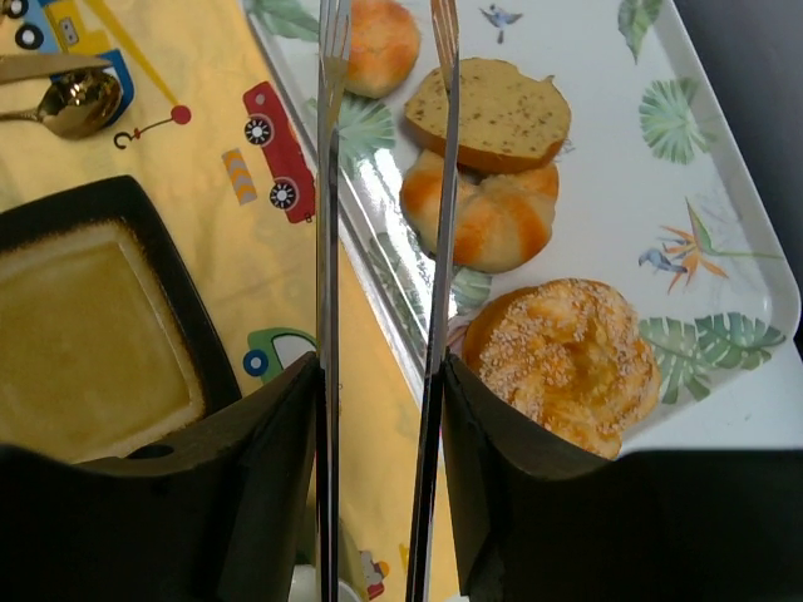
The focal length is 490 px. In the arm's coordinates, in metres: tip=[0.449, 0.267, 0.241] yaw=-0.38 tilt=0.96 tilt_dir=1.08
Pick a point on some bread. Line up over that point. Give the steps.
Bread: pixel (378, 43)
Spot straight below the gripper: (347, 348)
Error right in the picture ≈ 0.015 m
Error up in the picture ≈ 0.205 m
Picture right, in the arm's axes = (cos(yaw), sin(yaw)) = (cos(-0.38), sin(-0.38)) = (0.929, -0.371)
Picture up, in the arm's axes = (-sin(yaw), cos(yaw)) = (0.371, 0.929)
Move = error right · picture right + error up · picture up = 0.015 · (0.929, -0.371) + 0.205 · (0.371, 0.929) = (0.090, 0.185) m
Target = tip + move = (0.449, 0.267) + (0.090, 0.185) = (0.539, 0.452) m
Distance to move = √(0.090² + 0.185²) = 0.206 m
Lined up to begin with (within 0.02 m)? 0.206 ≥ 0.02, so no
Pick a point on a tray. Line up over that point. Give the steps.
Tray: pixel (740, 251)
Spot straight below the gripper: (347, 348)
Error right in the picture ≈ 0.327 m
Error up in the picture ≈ 0.082 m
Picture right, in the arm's axes = (cos(yaw), sin(yaw)) = (cos(-0.38), sin(-0.38)) = (0.929, -0.371)
Picture up, in the arm's axes = (-sin(yaw), cos(yaw)) = (0.371, 0.929)
Move = error right · picture right + error up · picture up = 0.327 · (0.929, -0.371) + 0.082 · (0.371, 0.929) = (0.334, -0.045) m
Target = tip + move = (0.449, 0.267) + (0.334, -0.045) = (0.783, 0.222) m
Distance to move = √(0.334² + (-0.045)²) = 0.337 m
Lined up to begin with (within 0.02 m)? 0.337 ≥ 0.02, so no
